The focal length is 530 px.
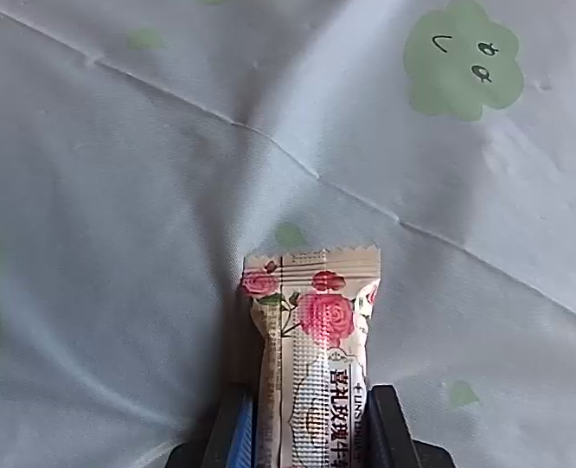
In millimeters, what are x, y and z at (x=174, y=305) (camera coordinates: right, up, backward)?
(-27, -17, -125)

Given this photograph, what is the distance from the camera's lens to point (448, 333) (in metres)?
0.130

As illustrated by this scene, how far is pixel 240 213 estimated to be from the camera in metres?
0.138

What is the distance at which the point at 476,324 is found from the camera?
0.132 m

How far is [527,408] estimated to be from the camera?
0.123 metres

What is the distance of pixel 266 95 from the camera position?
15.5cm

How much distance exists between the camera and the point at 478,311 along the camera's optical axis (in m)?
0.133

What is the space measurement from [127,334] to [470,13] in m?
0.166

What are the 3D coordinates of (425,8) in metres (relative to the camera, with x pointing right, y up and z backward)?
(0.050, 0.085, -0.182)

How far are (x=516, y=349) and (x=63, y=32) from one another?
17.1 centimetres

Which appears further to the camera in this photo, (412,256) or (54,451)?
(412,256)

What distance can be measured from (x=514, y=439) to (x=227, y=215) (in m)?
0.094

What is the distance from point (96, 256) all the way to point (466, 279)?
0.097m

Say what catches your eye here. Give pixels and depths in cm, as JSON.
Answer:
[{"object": "tablecloth", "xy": [148, 190], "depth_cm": 13.7}, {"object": "rose-patterned wrapper", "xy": [312, 417], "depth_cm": 10.8}]

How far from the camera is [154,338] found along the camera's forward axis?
0.121 m

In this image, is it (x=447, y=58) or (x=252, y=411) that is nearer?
(x=252, y=411)

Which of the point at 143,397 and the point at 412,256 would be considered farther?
the point at 412,256

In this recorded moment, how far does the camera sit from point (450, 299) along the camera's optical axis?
5.27 inches
